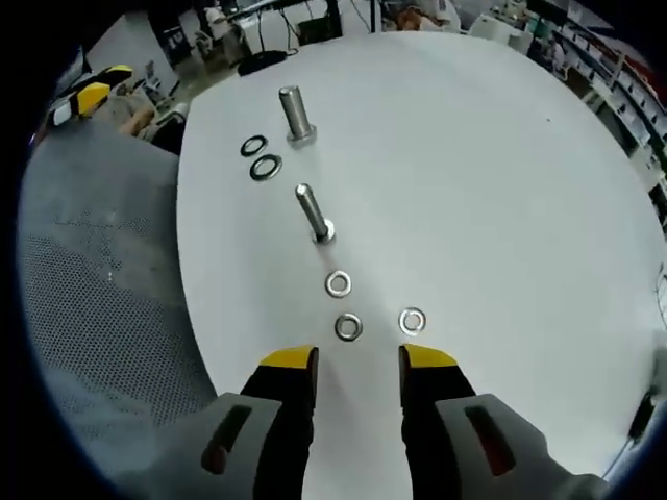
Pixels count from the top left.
Compute the norm of the vector from the spot at (429, 291) to the dark washers at (267, 167). I need it in centimetres. Answer in a sentence.
=> The real-world distance between the spot at (429, 291) and the dark washers at (267, 167) is approximately 19.4cm.
depth of the dark washers at (267, 167) relative to the large stud at (295, 113), how much more
I need it in centimetres. Answer in a sentence.
=> Compared with the large stud at (295, 113), the dark washers at (267, 167) are farther from the lens by 3.4cm.
What distance is there between the large stud at (295, 113) and the small stud at (316, 214)? I need it in centimetres. Answer in a sentence.
=> Between the large stud at (295, 113) and the small stud at (316, 214), the distance is 11.5cm.
The spot at (410, 216) farther than the small stud at (316, 214) by? I need it in centimetres. Answer in a sentence.
=> The offset in depth of the spot at (410, 216) relative to the small stud at (316, 214) is 3.8cm.
I want to know how far the spot at (389, 221) is from the camera. I need it in centimetres. Answer in a sentence.
=> From where the picture was taken, the spot at (389, 221) is about 17.7cm away.
Which is nearest the camera out of the spot at (328, 179) and the spot at (296, 364)? Answer in a sentence.
=> From the camera's viewpoint, the closer of the spot at (328, 179) and the spot at (296, 364) is the spot at (296, 364).
Which object lies further away from the lens, the spot at (429, 291) or the spot at (263, 84)? Answer in a sentence.
=> Looking at the spot at (429, 291) and the spot at (263, 84), the one further back is the spot at (263, 84).
